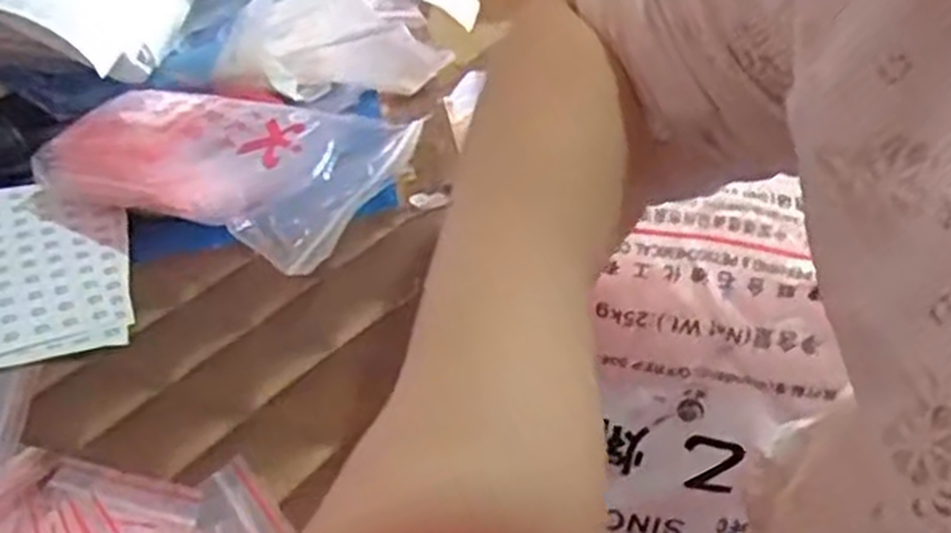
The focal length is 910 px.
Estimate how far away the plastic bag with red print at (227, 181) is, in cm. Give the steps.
Endpoints: (31, 159), (371, 198)
Real size ≈ 16.6 cm
Size in the image = √((371 - 31)² + (198 - 159)²) = 342 px
Distance from the camera = focal length × real size / size in the image = 910 × 16.6 / 342 = 44.2 cm
